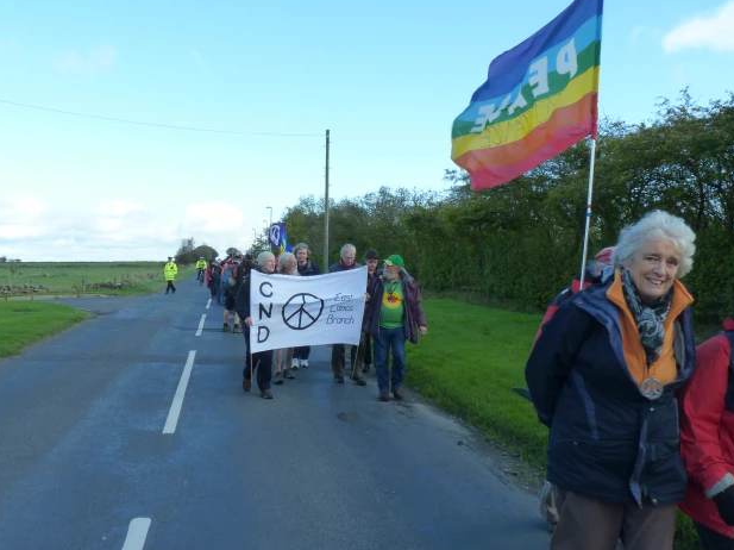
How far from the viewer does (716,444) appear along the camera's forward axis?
9.41 feet

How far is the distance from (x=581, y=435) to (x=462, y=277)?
23.9 meters

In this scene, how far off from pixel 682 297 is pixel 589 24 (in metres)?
4.09

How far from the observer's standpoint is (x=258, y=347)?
9.11 metres

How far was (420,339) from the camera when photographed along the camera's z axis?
1382cm

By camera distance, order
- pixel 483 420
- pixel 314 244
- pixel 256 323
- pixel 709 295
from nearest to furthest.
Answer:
pixel 483 420 < pixel 256 323 < pixel 709 295 < pixel 314 244

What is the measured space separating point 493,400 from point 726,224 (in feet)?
25.0

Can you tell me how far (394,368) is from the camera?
8951 mm

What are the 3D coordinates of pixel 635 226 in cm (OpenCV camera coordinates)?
(124, -22, 311)

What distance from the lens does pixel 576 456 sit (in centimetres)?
290

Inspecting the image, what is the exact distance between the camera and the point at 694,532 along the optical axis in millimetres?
4432

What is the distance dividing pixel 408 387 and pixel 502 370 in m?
1.45

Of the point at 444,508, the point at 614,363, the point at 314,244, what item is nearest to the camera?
the point at 614,363

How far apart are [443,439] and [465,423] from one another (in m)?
0.87

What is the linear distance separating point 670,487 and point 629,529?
0.83 feet

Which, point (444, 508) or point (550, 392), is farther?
point (444, 508)

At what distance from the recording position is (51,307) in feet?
72.0

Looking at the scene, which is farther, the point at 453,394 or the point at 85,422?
the point at 453,394

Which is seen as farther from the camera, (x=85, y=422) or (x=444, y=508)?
(x=85, y=422)

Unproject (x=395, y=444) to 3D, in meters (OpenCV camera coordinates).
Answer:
(0.29, 1.71, 6.69)

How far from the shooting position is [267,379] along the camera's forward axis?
8.96 meters

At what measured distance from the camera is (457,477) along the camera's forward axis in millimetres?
5743

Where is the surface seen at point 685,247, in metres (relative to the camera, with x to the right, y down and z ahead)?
(1.39, -0.12, 2.95)
